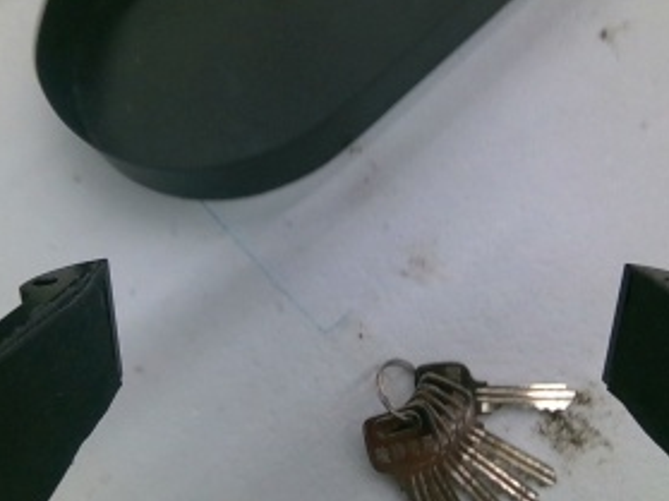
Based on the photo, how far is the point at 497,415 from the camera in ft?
0.574

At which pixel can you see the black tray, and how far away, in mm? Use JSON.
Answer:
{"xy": [197, 85], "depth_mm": 224}

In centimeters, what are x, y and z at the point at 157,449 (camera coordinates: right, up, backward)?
(-6.3, -7.0, -18.0)

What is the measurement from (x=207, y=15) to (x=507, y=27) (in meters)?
0.131

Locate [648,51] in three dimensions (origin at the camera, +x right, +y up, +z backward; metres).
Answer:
(0.124, 0.079, -0.210)

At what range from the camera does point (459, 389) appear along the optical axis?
17.5 cm

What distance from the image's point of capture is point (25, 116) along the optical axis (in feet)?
0.752

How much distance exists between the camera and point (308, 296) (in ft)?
0.630

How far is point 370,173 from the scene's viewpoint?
8.06 inches

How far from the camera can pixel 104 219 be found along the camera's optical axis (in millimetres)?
209

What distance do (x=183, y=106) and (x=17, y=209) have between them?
0.272ft

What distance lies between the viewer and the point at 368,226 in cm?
19.8

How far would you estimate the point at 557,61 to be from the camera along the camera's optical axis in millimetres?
212

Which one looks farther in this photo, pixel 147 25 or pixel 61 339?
pixel 147 25

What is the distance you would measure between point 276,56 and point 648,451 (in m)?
0.201

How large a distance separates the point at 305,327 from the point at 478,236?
71 mm

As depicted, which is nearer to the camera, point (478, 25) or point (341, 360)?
point (341, 360)

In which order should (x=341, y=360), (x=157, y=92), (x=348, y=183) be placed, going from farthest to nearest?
(x=157, y=92)
(x=348, y=183)
(x=341, y=360)
